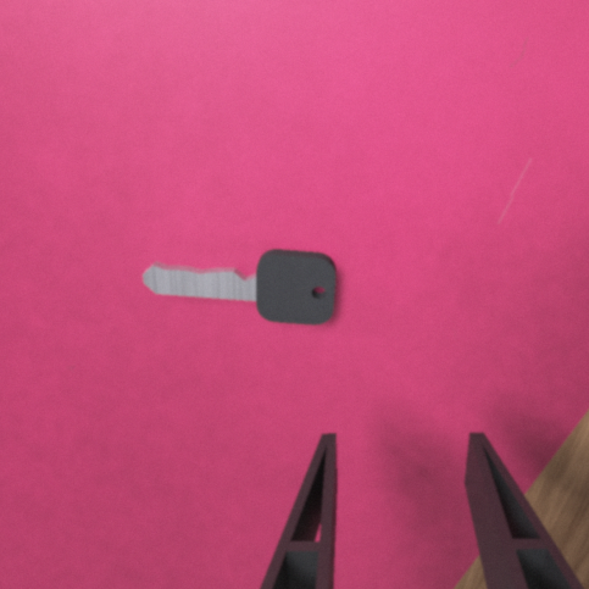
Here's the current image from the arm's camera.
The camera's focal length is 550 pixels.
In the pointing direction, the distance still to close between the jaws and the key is 0.037 m.
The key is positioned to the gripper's left.
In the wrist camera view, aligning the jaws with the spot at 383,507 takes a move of 0.001 m to the left and 0.066 m down.
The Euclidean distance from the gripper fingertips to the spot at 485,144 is 0.078 m.
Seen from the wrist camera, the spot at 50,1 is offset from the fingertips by 0.076 m to the left.
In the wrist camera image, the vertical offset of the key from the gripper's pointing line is 0.026 m up.
